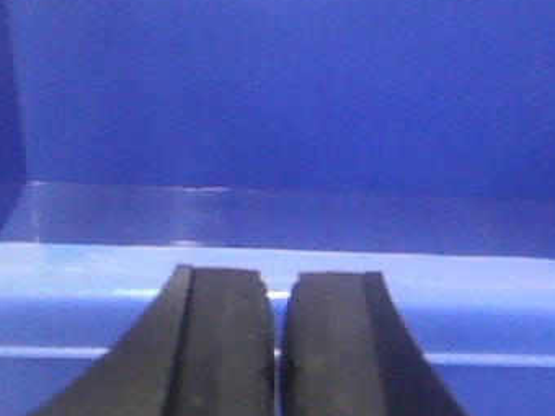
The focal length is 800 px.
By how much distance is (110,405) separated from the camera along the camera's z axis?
8.4 centimetres

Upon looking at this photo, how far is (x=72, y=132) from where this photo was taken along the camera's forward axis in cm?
49.7

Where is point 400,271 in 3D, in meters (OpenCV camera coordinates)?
(0.026, 0.014, 0.176)

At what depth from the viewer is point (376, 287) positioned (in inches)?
4.52

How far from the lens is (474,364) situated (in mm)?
179

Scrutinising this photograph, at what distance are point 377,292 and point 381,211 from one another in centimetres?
39.3

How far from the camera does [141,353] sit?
0.315 feet

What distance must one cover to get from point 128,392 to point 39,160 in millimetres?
437

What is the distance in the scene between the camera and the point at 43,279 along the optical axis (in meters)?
0.166

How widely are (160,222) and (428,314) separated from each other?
319mm

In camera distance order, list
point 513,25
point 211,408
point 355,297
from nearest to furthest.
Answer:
point 211,408, point 355,297, point 513,25

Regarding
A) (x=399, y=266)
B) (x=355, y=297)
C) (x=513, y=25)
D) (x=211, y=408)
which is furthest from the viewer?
(x=513, y=25)

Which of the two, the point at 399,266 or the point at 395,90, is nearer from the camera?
the point at 399,266

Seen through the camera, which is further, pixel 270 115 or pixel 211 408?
pixel 270 115

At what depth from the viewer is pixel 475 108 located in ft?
1.629

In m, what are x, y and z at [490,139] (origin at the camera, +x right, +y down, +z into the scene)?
(0.133, -0.043, 0.507)

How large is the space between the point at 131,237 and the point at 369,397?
37.8cm

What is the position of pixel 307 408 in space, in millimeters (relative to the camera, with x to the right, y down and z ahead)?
(3, 21, 89)

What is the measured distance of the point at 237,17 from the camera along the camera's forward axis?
0.466m

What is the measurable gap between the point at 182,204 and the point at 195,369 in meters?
0.399

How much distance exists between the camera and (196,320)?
0.347ft

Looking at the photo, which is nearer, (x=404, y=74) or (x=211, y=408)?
(x=211, y=408)

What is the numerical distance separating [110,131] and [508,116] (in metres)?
0.247
